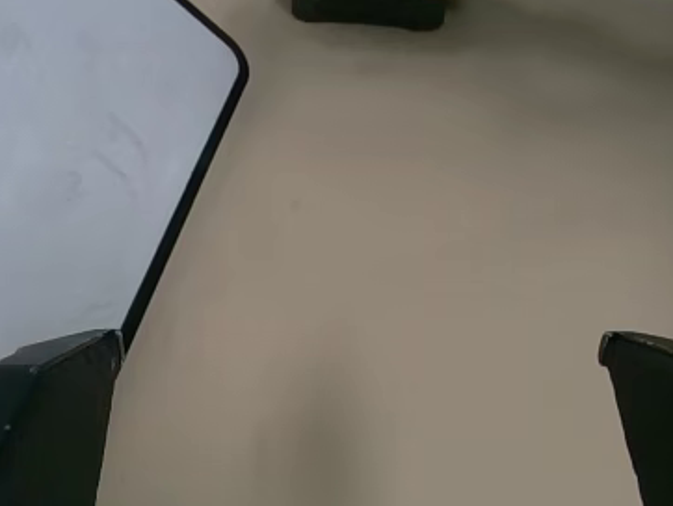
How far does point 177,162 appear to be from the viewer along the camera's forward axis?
8.91 inches

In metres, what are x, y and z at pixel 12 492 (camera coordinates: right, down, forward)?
(-0.029, 0.022, 0.064)

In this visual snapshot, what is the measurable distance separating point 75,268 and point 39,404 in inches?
4.61

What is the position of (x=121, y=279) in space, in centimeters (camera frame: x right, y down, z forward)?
(-5.7, 0.7, 19.3)

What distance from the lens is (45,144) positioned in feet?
0.61

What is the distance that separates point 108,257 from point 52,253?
0.02 m

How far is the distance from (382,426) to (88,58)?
13.3 cm

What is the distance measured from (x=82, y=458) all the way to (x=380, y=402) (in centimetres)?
12.7

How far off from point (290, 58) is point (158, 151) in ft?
0.32

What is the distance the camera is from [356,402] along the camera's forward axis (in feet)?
0.66

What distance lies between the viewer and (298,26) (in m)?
0.31

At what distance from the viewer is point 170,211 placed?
8.51 inches

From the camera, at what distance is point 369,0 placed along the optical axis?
31.2 cm

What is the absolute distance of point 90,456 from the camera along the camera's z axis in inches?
3.44

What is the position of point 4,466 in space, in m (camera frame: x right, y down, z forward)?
(-0.029, 0.019, 0.063)

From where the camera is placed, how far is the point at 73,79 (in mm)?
202

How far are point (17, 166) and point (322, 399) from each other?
0.328 ft

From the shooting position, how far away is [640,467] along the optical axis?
93 millimetres
